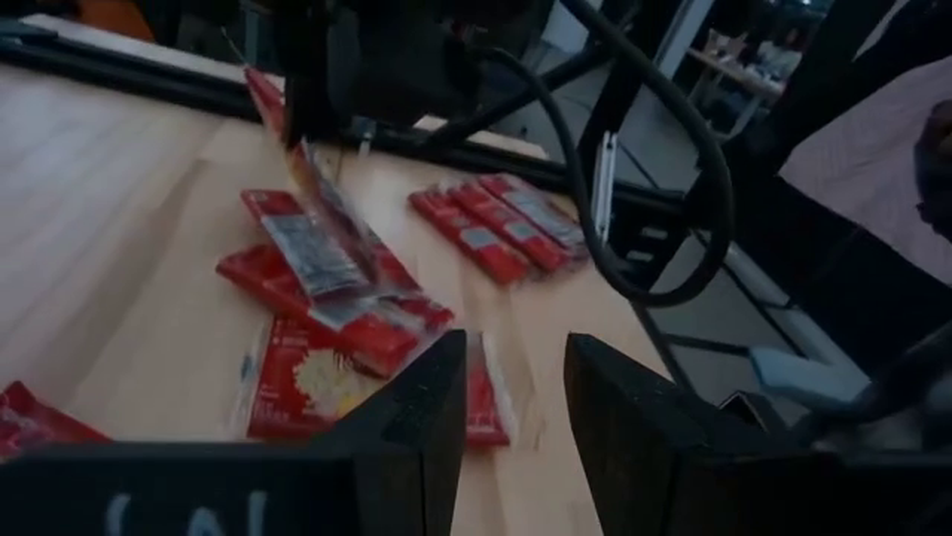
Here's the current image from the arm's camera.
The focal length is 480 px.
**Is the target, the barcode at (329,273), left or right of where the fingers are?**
Left.

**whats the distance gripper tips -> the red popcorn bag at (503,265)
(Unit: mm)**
Approx. 365mm.

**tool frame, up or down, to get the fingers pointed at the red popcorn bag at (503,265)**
Down.

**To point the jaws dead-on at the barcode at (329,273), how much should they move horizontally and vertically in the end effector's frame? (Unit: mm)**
Left: 124mm / down: 69mm.

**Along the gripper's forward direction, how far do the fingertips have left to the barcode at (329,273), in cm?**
Approx. 24.4cm.

